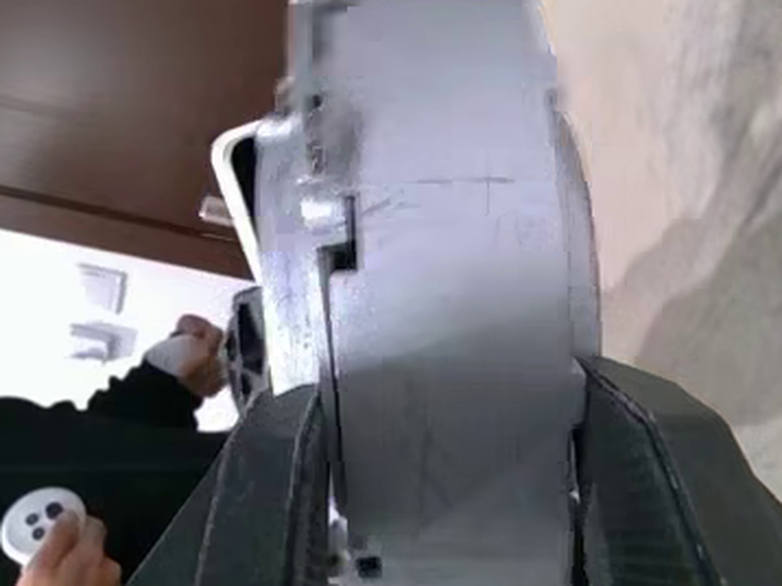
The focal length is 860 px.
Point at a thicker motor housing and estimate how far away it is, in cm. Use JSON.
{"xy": [459, 300], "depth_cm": 9.2}
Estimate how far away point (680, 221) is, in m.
0.331
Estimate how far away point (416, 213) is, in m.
0.094
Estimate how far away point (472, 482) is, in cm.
9.5
